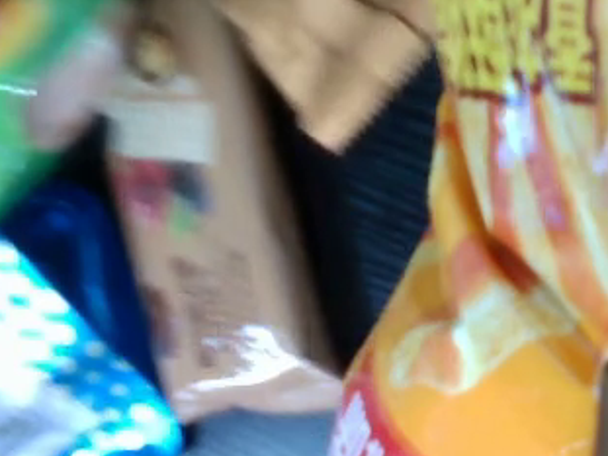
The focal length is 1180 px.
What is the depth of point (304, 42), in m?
0.301
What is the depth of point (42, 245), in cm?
33.1
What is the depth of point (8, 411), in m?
0.331
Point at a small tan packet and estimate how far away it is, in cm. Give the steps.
Position in the image: (202, 192)
Edge pixels: (146, 3), (259, 410)
Span in pixels = √((259 − 146)² + (410 − 3)²) = 422 px
Physical span ≈ 11.6 cm
Depth = focal length × physical span / span in pixels = 1180 × 11.6 / 422 = 32.4 cm
